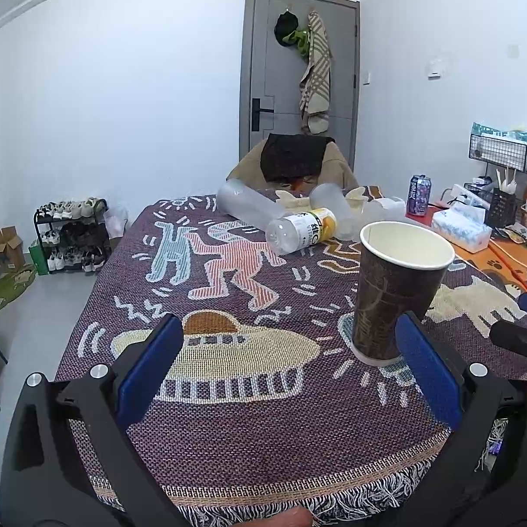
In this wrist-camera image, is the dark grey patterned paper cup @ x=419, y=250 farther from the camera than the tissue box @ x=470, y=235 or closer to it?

closer

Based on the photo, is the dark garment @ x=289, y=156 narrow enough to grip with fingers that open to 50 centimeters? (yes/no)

Yes

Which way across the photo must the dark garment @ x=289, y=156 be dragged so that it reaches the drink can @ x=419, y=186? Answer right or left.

right

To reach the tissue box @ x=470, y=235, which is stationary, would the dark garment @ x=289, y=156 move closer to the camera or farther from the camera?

closer

